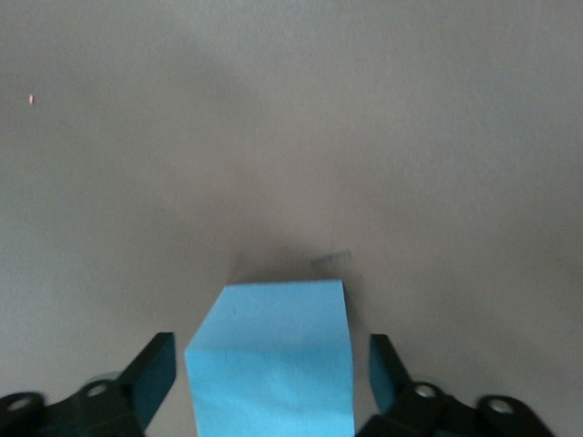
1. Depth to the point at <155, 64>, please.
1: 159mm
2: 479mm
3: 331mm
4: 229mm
1: 159mm
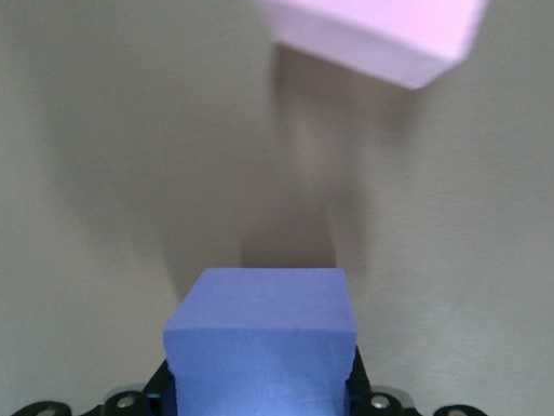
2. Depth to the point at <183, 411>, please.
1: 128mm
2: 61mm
1: 128mm
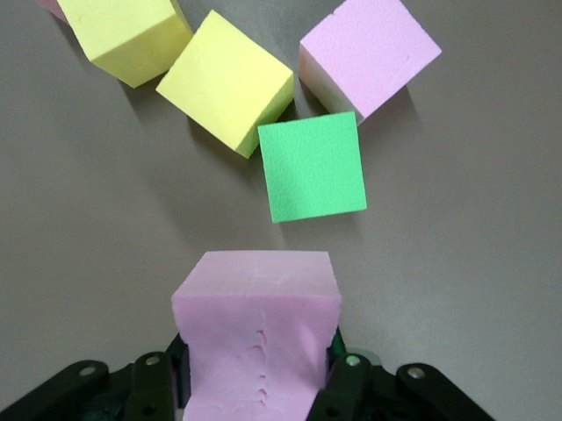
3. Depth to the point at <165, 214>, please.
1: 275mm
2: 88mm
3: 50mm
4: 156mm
1: 275mm
